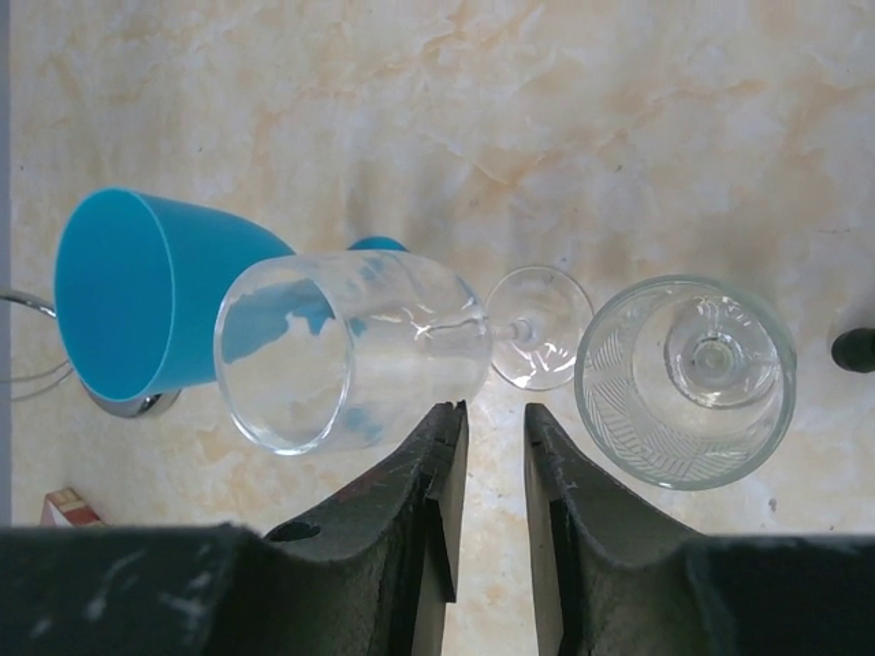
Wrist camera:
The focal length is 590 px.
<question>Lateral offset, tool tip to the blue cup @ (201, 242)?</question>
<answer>left 0.115 m</answer>
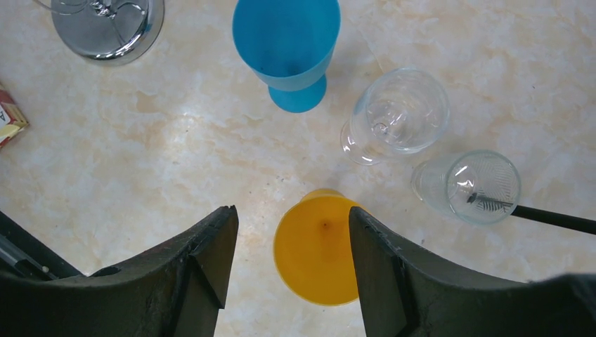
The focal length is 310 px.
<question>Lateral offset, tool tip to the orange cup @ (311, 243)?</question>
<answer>right 0.014 m</answer>
